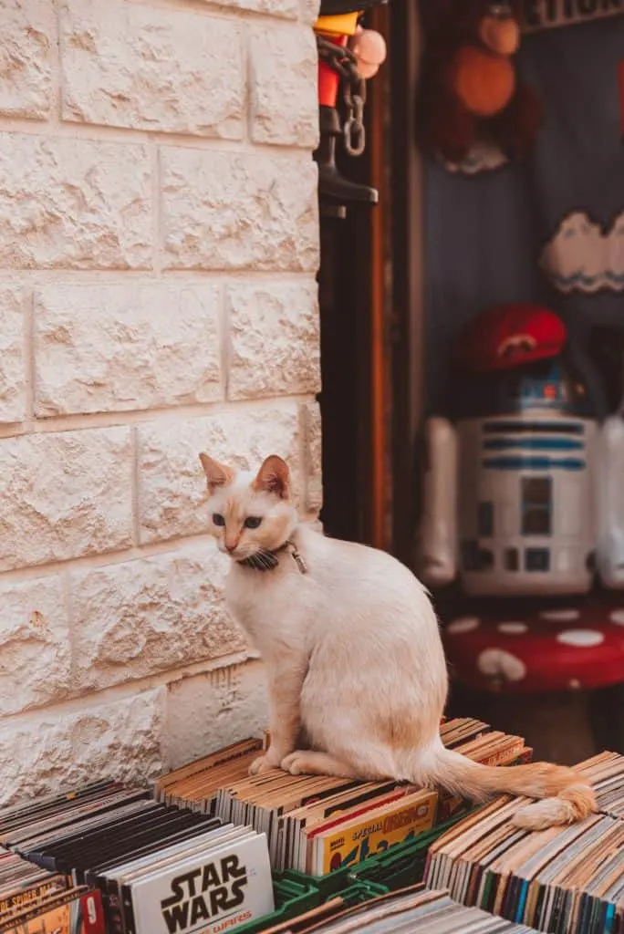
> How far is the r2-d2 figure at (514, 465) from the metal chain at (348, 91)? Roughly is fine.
1.0 m
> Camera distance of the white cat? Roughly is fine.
1.9 m
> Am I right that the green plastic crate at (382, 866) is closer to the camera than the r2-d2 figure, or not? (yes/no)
yes
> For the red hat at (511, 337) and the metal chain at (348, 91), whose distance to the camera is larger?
the red hat
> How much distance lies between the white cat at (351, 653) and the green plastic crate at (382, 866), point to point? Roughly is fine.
0.2 m
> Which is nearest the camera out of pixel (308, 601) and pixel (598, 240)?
pixel (308, 601)
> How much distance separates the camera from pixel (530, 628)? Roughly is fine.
3.0 m
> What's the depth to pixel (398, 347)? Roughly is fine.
3.2 m
